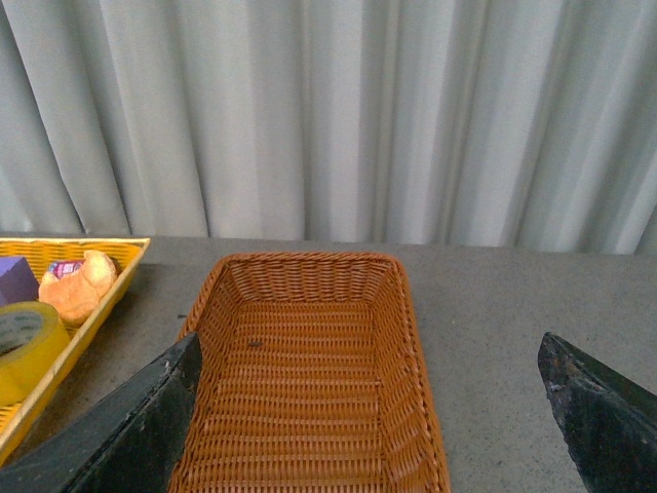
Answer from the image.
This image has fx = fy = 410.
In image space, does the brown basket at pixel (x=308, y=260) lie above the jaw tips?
Yes.
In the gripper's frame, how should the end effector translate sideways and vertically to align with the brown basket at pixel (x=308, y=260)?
It's 3.6 centimeters left and 20.8 centimeters down in the gripper's frame.
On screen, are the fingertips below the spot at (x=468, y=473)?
No.
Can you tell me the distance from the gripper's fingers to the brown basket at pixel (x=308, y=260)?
Distance is 43.6 centimeters.
